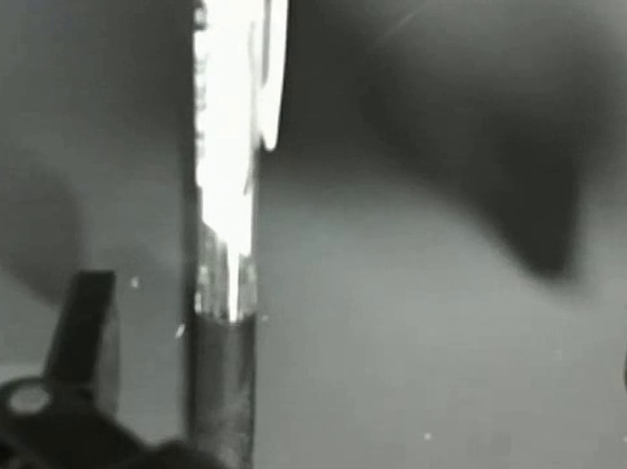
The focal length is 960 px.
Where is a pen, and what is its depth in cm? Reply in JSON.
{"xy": [240, 18], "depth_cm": 15.4}
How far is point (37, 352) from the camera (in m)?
0.18
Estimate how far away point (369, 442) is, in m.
0.19
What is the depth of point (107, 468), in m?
0.10
